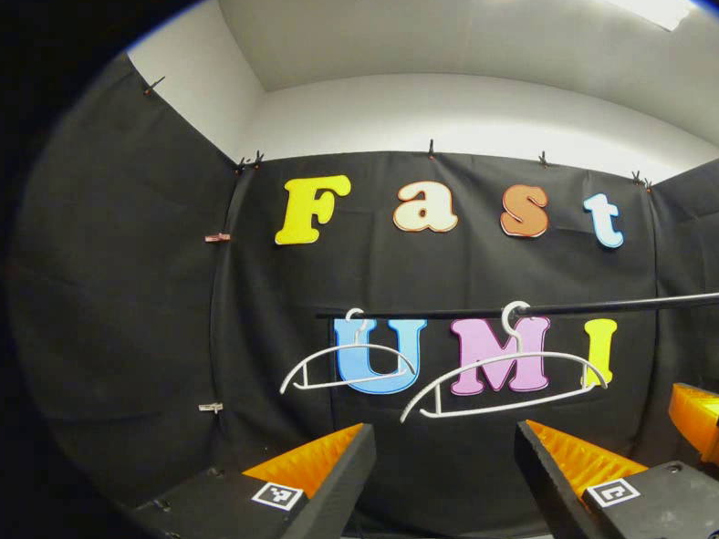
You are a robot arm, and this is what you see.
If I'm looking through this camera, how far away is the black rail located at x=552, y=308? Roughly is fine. Roughly 36 cm.
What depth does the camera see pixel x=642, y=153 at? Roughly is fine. Close to 119 cm.
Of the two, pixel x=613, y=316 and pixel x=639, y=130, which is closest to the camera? pixel x=613, y=316
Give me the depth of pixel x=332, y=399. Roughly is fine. Its depth is about 94 cm.
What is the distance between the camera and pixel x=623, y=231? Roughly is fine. 86 cm or so.
